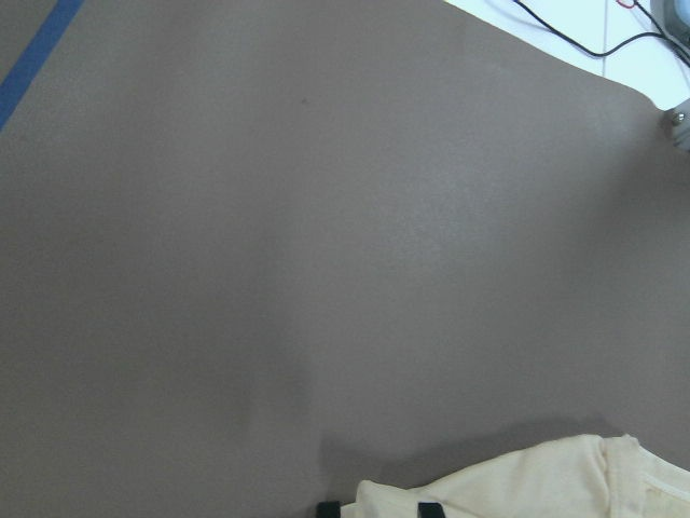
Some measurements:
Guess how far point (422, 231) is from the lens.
Approx. 26.4 centimeters.
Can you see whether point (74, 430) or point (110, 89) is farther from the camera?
Point (110, 89).
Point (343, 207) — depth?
Approx. 25.3 centimeters.
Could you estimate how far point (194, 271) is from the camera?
Approx. 21.9 centimeters.
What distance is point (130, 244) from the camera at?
Approx. 21.4 centimeters.
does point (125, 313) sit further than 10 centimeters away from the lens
Yes.
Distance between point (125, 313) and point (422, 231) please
Approx. 14.7 centimeters.
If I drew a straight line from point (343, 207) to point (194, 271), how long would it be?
Approx. 8.0 centimeters.
